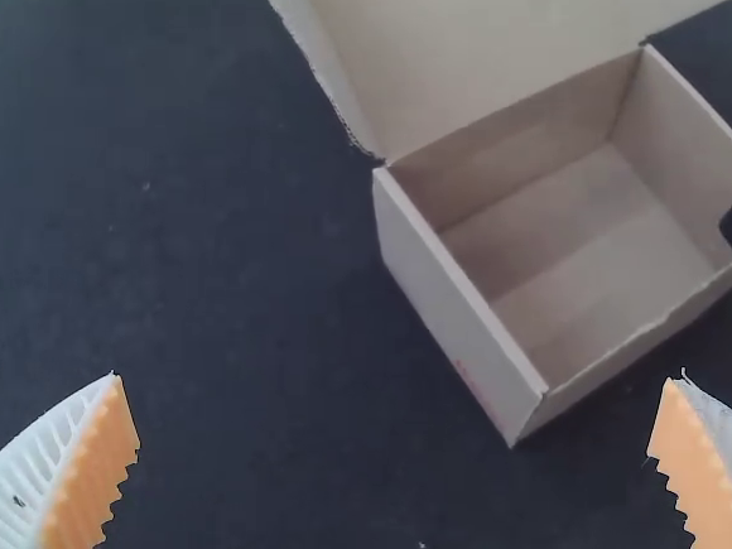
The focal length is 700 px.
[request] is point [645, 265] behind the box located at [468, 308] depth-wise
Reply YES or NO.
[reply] YES.
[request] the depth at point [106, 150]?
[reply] 441 millimeters.
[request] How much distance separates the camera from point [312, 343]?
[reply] 371 millimeters.
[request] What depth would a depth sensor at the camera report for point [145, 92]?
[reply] 463 millimeters.
